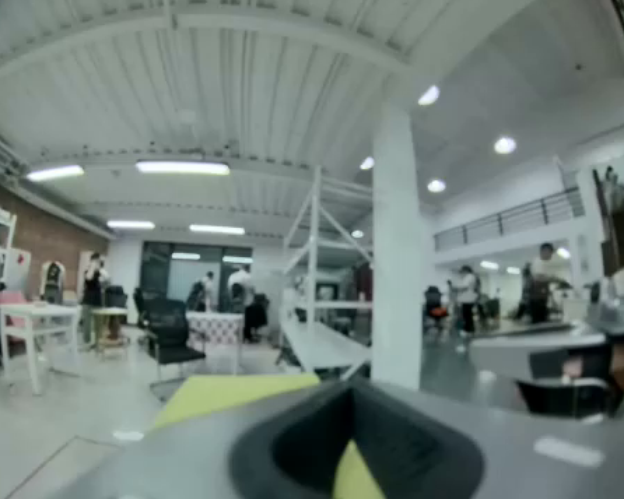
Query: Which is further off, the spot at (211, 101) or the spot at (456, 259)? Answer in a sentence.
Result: The spot at (456, 259) is the more distant one.
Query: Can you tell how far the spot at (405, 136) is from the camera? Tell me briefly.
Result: About 1.48 metres from the camera.
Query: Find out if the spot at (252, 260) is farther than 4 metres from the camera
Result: Yes
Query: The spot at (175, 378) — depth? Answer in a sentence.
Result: The depth is 2.09 metres.
